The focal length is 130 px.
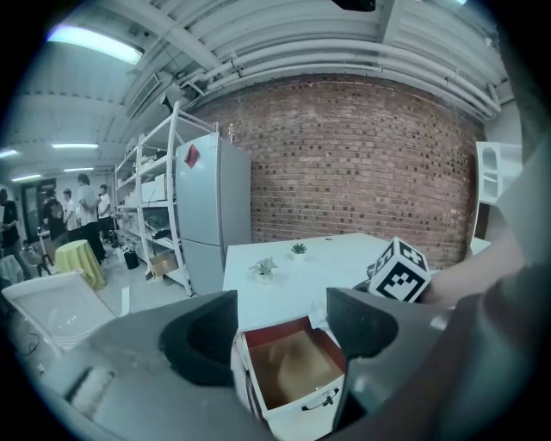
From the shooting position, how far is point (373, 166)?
3.223ft

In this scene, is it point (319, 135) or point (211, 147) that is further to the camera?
point (319, 135)

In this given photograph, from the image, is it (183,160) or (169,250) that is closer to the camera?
(183,160)

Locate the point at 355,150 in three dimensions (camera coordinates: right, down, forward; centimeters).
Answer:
(72.0, -65.6, 99.4)

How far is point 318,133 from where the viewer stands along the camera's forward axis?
1.05 meters

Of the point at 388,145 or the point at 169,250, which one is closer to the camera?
the point at 388,145

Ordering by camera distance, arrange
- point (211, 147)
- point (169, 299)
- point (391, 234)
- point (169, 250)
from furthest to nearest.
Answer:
point (169, 250) → point (391, 234) → point (169, 299) → point (211, 147)

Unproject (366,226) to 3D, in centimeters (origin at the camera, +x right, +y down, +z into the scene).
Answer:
(86.8, 4.9, 112.3)

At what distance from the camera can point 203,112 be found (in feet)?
4.33

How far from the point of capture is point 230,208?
0.99 metres

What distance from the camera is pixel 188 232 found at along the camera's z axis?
0.98 meters

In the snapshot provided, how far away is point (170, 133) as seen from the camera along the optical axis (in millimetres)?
778

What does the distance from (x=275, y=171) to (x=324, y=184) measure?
0.49 m

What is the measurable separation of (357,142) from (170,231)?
7.225 ft

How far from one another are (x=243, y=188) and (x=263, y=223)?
0.46 metres

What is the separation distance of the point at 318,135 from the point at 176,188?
52.67 inches

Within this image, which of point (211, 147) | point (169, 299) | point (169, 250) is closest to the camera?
point (211, 147)

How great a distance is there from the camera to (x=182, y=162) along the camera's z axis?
0.83 metres

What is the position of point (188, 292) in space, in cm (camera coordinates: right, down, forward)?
(-84.4, 67.7, 101.7)

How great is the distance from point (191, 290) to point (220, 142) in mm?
1383

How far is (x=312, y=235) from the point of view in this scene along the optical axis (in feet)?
4.26

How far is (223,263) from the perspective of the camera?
3.198ft

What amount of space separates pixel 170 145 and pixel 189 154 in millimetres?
275
